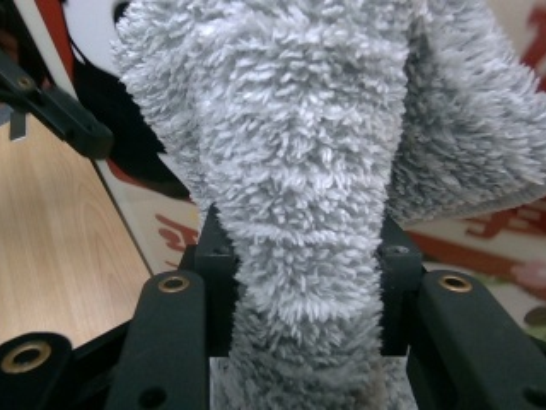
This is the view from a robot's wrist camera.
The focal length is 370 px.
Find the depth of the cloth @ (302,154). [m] 0.068 meters
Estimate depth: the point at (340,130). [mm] 69 millimeters
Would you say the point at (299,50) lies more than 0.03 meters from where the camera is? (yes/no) Yes
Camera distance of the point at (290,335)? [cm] 7.2 centimeters
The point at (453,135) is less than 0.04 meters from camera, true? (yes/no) No
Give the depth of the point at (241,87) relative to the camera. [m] 0.070 meters
